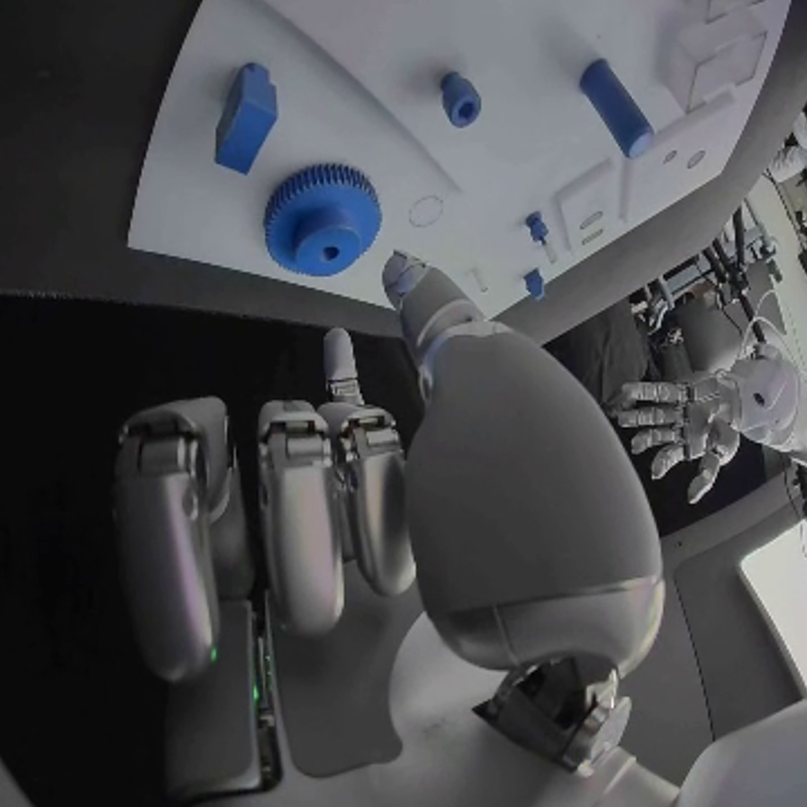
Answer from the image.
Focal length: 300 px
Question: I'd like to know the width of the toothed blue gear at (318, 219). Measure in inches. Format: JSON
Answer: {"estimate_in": 2.2}

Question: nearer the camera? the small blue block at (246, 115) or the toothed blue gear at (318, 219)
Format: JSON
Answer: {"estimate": "small blue block"}

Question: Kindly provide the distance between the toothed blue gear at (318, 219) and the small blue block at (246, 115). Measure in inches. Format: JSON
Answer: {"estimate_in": 2.3}

